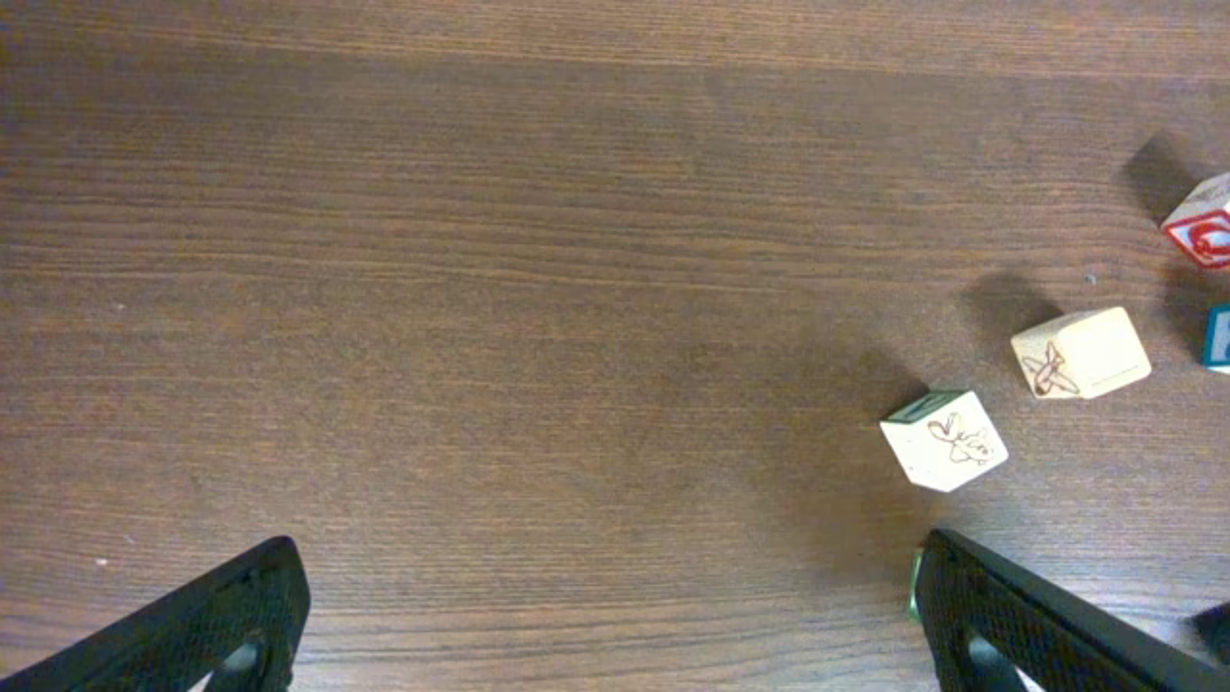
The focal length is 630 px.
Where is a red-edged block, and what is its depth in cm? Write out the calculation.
Location: (1198, 223)
Edge pixels: (1196, 187), (1196, 262)
Apparent span = 262 - 187 = 75 px
Real span ≈ 3.4 cm
Distance = focal length × real span / apparent span = 630 × 3.4 / 75 = 28.6 cm
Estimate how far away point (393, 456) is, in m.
0.27
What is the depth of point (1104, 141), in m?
0.29
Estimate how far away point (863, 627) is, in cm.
27.0
